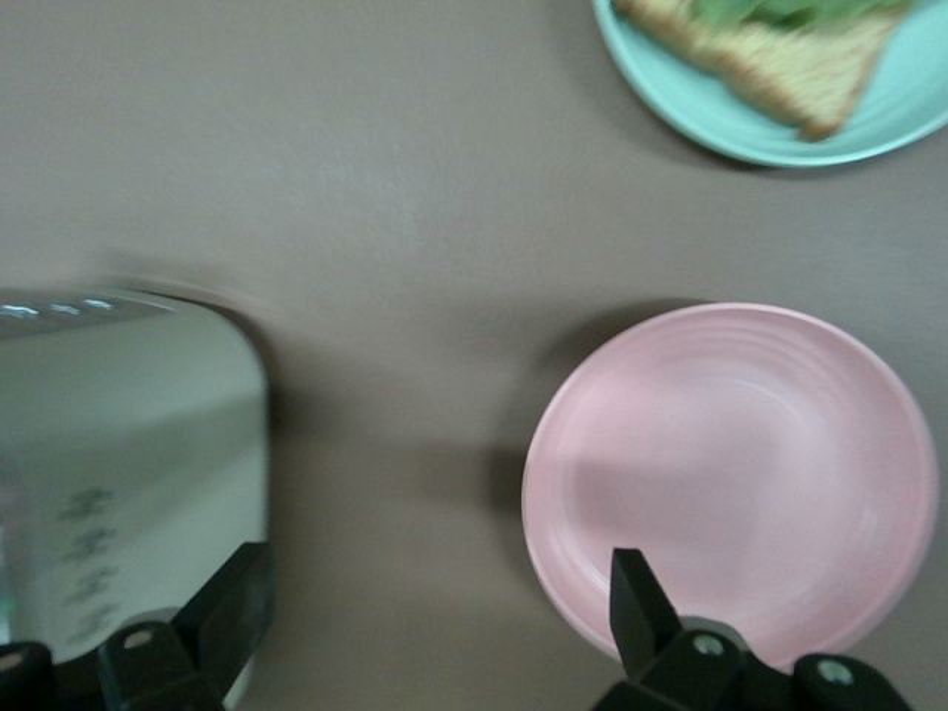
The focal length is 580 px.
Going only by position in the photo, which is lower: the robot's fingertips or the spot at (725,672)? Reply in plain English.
In the photo, the spot at (725,672) appears lower than the robot's fingertips.
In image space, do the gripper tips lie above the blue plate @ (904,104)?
No.
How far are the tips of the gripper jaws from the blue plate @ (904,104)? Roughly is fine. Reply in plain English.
The distance separating the blue plate @ (904,104) from the fingertips is 29cm.
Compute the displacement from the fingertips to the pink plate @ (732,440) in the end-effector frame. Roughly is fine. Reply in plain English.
The fingertips will meet the pink plate @ (732,440) after a gripper-frame move of 14cm right, 1cm up and 13cm forward.
